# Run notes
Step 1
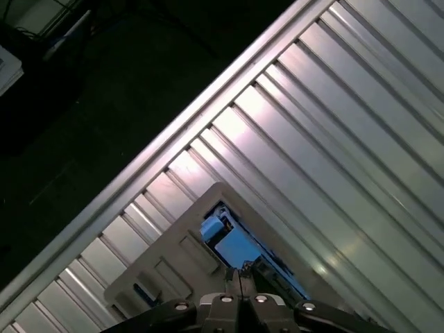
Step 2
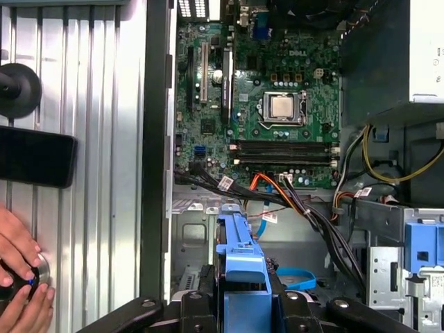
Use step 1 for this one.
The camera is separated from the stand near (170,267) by 33 cm.
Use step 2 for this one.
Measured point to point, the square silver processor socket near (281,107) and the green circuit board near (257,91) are 4 cm apart.
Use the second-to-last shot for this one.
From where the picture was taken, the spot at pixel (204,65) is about 118 cm away.
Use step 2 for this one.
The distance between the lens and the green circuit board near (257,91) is 41 cm.
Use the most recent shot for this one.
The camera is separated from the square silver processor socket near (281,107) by 40 cm.
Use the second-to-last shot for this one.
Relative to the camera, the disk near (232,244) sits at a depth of 19 cm.
